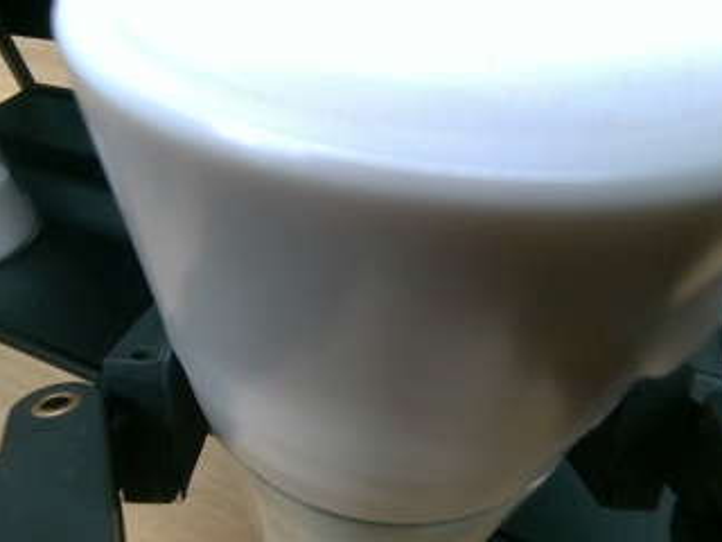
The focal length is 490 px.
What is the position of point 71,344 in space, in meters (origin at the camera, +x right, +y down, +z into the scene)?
(-0.126, 0.032, 0.205)

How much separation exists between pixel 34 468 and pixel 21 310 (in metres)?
0.206

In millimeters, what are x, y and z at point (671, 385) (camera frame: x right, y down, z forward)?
(44, 16, 72)

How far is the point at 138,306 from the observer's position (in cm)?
21.8

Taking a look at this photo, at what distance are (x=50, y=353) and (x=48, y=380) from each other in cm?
1.1

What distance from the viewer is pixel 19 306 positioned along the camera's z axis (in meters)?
0.220

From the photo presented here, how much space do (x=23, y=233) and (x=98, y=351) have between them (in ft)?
0.301

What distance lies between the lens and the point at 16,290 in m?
0.226

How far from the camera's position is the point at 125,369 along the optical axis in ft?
0.227

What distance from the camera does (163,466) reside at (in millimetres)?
72

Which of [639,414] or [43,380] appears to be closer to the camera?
[639,414]

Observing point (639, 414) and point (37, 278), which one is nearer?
point (639, 414)

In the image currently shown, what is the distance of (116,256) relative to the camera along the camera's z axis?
0.788ft

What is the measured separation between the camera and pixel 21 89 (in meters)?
0.360

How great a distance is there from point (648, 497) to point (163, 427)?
0.074 metres

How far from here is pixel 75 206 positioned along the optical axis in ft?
0.879

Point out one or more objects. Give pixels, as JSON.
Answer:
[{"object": "white cup", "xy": [416, 258]}]

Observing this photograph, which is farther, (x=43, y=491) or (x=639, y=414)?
(x=639, y=414)
